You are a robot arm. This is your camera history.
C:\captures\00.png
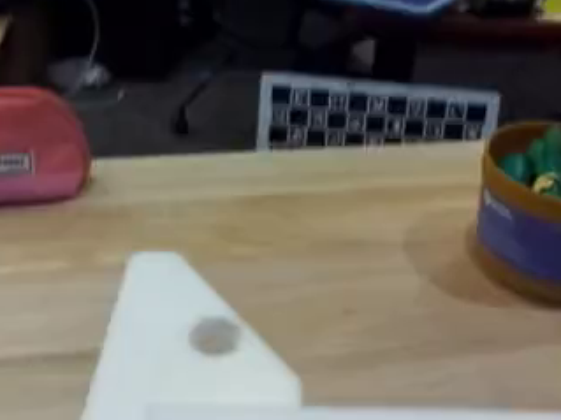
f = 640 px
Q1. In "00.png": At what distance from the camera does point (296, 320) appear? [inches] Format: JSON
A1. {"estimate_in": 18.9}

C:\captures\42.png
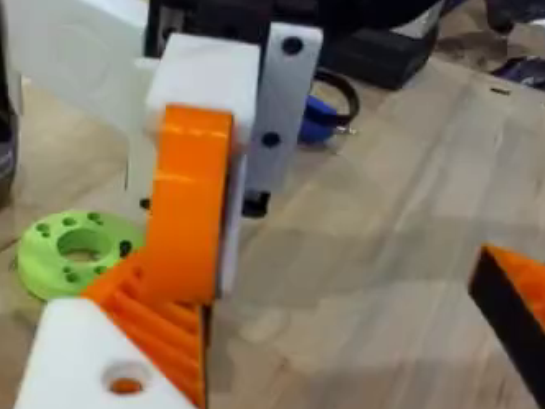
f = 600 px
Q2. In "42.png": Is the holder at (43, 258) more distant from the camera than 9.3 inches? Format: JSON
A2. {"estimate": true}

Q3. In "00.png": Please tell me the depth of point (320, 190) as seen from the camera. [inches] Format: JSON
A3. {"estimate_in": 25.1}

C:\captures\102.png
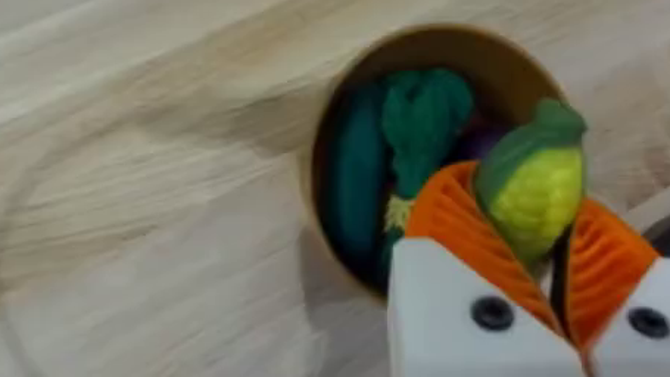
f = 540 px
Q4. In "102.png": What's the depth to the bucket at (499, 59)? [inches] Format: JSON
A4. {"estimate_in": 11.6}

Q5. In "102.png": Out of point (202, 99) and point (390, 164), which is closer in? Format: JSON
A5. {"estimate": "point (390, 164)"}

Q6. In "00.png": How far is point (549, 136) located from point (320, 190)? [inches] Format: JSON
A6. {"estimate_in": 8.6}

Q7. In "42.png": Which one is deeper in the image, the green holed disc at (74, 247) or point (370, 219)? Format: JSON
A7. {"estimate": "point (370, 219)"}

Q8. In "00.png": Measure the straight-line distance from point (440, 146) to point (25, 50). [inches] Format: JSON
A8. {"estimate_in": 113.9}

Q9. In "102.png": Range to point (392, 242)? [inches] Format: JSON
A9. {"estimate_in": 10.4}

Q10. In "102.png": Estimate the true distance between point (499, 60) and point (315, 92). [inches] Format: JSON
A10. {"estimate_in": 4.9}

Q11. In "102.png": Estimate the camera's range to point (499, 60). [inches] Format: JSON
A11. {"estimate_in": 11.6}

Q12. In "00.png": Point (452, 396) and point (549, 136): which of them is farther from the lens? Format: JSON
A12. {"estimate": "point (549, 136)"}

